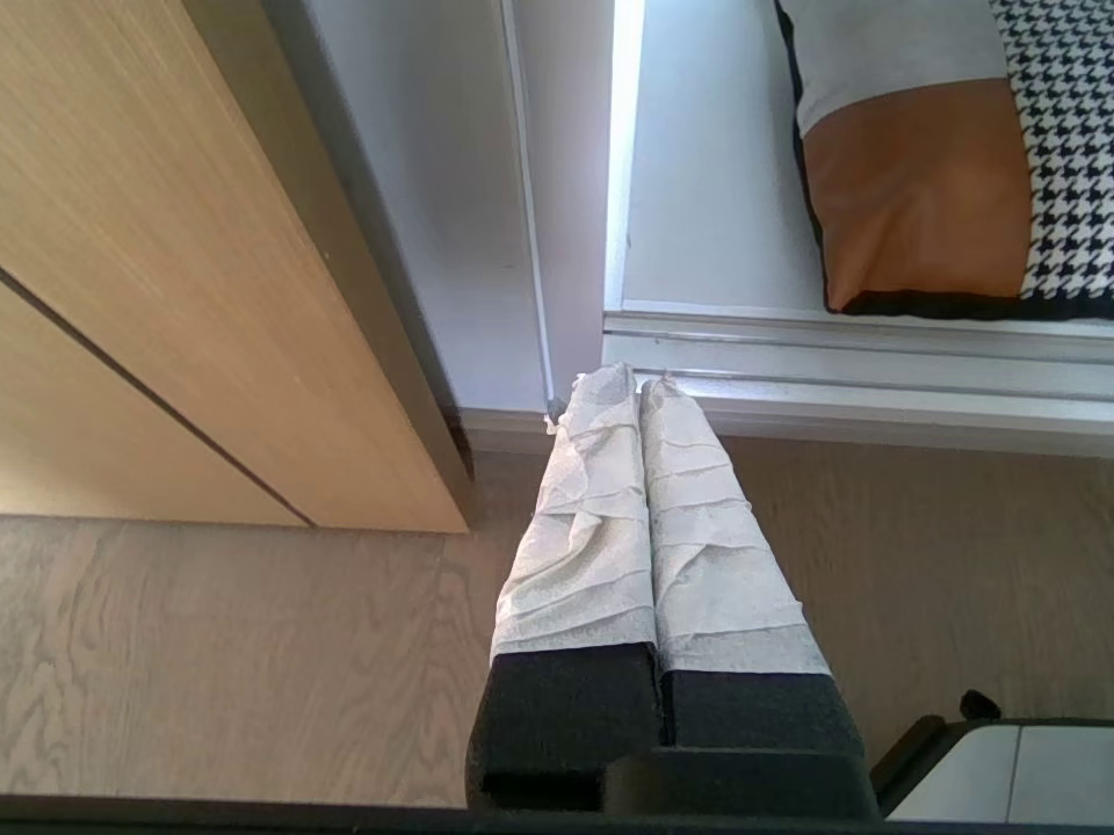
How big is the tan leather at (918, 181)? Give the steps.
Physical size ≈ 19.5 cm
Edges: (910, 89), (928, 292)
Size in pixels = √((928 - 910)² + (292 - 89)²) = 204 px
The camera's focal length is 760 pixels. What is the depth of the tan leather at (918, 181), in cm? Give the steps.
Distance = focal length · physical size / size in pixels = 760 · 19.5 / 204 = 72.6 cm
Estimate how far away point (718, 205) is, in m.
0.81
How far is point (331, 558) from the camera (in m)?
0.75
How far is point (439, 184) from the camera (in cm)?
43.7
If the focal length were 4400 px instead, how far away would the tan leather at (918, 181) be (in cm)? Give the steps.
Distance = focal length · physical size / size in pixels = 4400 · 19.5 / 204 = 420.6 cm
